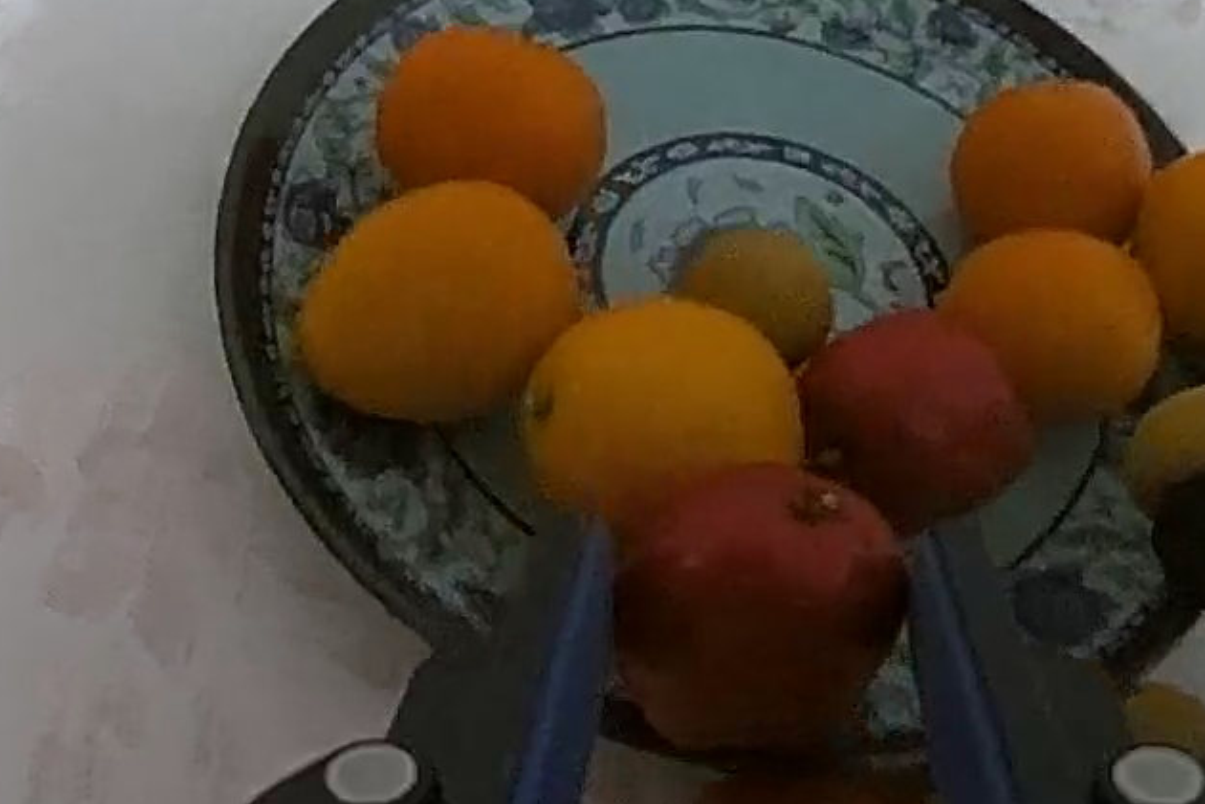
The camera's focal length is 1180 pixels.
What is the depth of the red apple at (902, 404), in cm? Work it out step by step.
Physical size ≈ 3.2 cm
Opposite edges: (838, 340), (996, 498)
Apparent size = √((996 − 838)² + (498 − 340)²) = 223 px
Depth = focal length × physical size ÷ apparent size = 1180 × 3.2 ÷ 223 = 16.9 cm
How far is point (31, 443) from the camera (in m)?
0.152
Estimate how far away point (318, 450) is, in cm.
14.8
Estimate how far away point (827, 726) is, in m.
0.126
